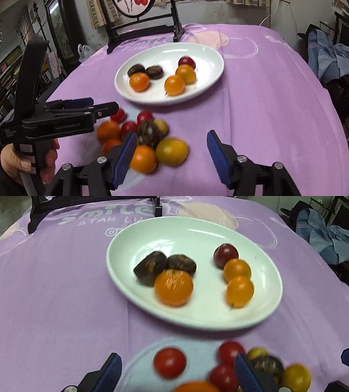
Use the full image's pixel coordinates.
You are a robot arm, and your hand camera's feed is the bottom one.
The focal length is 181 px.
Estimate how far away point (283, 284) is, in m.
0.270
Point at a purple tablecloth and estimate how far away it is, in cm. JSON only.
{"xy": [31, 297], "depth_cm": 19.1}
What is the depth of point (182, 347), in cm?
18.3
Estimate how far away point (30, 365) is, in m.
0.138
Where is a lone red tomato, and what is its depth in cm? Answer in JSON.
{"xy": [169, 363], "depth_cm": 14.8}
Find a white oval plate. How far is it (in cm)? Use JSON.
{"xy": [236, 324], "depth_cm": 16.7}
